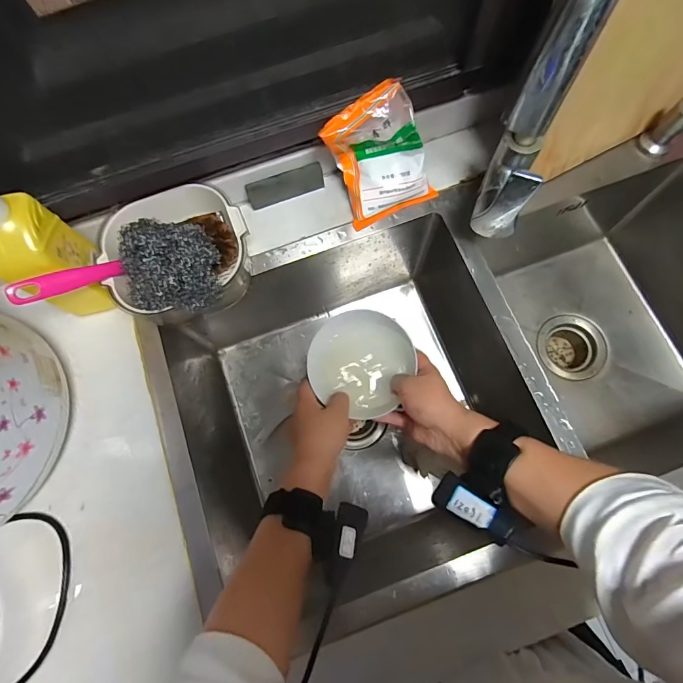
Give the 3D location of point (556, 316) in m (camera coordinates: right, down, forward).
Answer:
(0.361, -0.041, 0.658)

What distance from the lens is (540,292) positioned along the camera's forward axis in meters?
0.669

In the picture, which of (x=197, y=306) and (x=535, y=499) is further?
(x=197, y=306)

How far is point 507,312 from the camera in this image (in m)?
0.464

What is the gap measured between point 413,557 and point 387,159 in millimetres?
545

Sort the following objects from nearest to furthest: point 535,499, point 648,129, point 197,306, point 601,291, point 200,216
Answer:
point 535,499 → point 197,306 → point 200,216 → point 648,129 → point 601,291

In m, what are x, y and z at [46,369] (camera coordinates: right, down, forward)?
(-0.313, 0.029, 0.415)

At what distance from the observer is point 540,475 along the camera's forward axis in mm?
311

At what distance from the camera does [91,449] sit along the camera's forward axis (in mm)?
457

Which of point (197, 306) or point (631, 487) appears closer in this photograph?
point (631, 487)

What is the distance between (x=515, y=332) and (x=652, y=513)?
236 millimetres

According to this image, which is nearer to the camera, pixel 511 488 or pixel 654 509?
pixel 654 509

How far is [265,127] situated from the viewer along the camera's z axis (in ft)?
1.407

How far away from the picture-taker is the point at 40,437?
1.285 feet

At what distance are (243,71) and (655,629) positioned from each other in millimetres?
547

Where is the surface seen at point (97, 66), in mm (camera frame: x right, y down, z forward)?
(-219, -247, 352)

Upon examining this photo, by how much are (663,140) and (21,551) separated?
0.900 meters

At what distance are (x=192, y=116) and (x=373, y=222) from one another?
0.233 m

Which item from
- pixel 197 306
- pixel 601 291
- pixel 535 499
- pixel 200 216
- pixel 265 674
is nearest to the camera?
pixel 265 674

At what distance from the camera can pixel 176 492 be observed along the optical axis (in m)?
0.430

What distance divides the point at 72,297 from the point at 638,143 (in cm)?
75.5

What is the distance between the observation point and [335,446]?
0.410 metres

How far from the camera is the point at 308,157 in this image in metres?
0.493
